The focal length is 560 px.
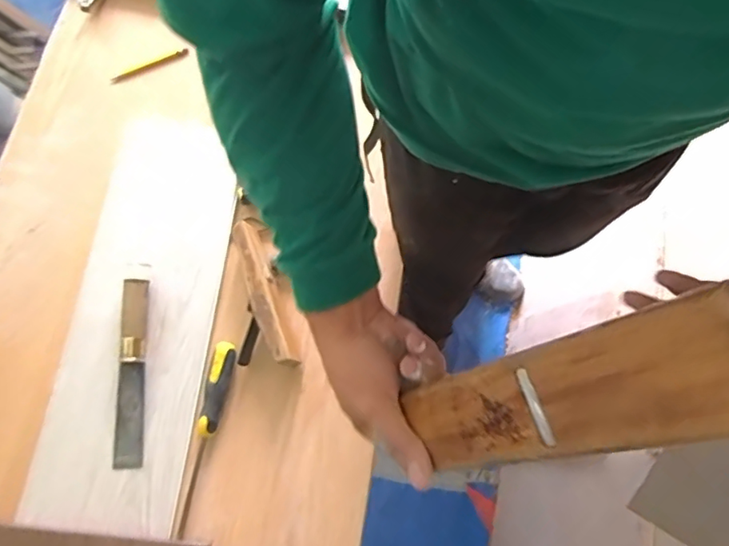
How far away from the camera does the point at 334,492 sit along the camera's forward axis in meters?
0.67

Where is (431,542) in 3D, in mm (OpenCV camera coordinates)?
(146, 591, 1220)

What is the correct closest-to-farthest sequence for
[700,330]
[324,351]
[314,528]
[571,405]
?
[700,330] → [571,405] → [324,351] → [314,528]

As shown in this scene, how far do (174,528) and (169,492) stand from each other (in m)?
0.04

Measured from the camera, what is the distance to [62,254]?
0.79 m

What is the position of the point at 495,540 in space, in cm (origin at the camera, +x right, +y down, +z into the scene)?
(27.2, 55.7, 115.9)

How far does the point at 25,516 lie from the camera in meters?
0.65

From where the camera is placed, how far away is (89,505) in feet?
2.16

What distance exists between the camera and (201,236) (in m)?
0.75

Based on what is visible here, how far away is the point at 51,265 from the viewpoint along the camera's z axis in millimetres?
779

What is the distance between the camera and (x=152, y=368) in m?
0.70

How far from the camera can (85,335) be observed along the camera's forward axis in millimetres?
718

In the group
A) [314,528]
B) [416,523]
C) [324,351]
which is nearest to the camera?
[324,351]

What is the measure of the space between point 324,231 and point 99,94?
619 millimetres

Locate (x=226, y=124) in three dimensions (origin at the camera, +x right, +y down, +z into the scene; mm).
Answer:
(-93, -101, 375)

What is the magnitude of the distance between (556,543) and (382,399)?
2.438 ft

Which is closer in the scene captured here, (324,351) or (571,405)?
(571,405)

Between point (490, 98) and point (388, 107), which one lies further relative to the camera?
point (388, 107)

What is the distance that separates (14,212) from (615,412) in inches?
31.82

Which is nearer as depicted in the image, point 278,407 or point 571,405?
point 571,405

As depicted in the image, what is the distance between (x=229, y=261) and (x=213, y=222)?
0.192 feet

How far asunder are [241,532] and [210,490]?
0.200 feet

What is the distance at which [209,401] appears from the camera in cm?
68.1
